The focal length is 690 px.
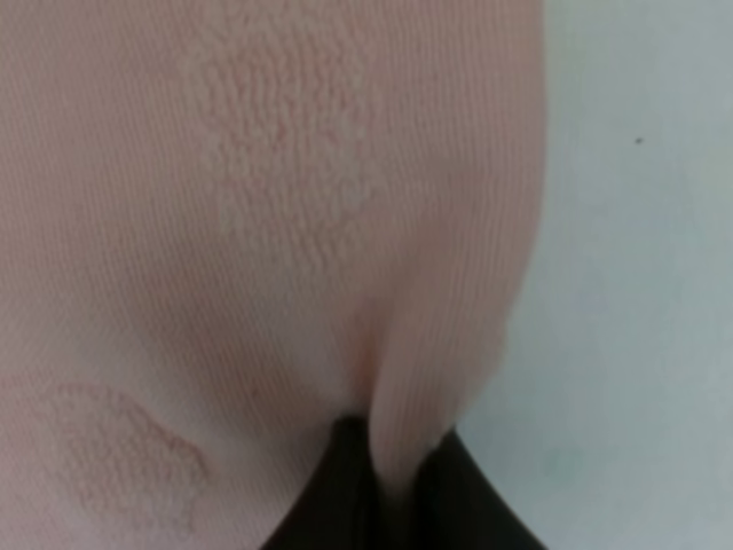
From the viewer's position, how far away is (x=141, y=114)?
0.354 feet

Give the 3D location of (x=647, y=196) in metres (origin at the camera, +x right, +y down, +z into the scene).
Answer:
(0.042, -0.013, 0.107)

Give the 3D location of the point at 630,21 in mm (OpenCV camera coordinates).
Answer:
(37, -37, 101)

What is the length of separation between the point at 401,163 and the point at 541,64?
25mm

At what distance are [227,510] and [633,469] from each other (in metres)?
0.07

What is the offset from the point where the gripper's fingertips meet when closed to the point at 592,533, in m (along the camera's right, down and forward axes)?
(0.036, 0.015, 0.001)

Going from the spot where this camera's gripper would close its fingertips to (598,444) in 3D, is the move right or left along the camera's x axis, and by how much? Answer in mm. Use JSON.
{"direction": "right", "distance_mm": 35}

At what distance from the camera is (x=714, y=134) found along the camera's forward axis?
10.5 cm

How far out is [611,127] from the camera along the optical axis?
0.343 feet

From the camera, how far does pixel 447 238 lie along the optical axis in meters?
0.11

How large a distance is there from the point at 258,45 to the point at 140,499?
82 millimetres

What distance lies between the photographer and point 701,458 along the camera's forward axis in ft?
0.40

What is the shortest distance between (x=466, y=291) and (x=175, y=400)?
0.05 m

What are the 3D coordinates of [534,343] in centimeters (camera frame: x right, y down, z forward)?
(2.6, 1.0, 11.4)

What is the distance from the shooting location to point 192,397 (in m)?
0.12

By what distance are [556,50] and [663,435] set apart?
6.6cm

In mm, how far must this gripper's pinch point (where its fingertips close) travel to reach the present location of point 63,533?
64

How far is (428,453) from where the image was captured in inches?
4.12

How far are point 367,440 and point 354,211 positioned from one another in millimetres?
37

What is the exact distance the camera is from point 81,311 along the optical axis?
11.8 centimetres

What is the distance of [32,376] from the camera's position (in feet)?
0.40
